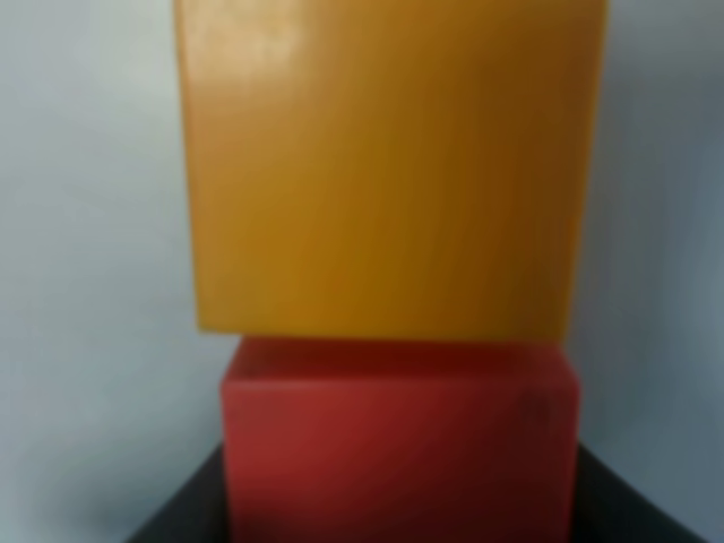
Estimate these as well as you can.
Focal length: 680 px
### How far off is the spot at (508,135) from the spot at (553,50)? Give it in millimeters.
10 mm.

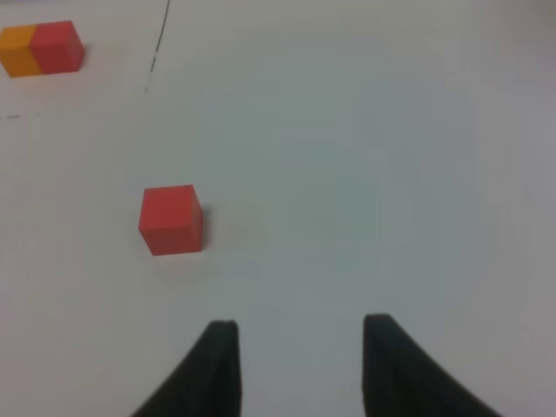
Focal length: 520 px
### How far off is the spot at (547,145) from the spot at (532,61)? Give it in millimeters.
118 mm.

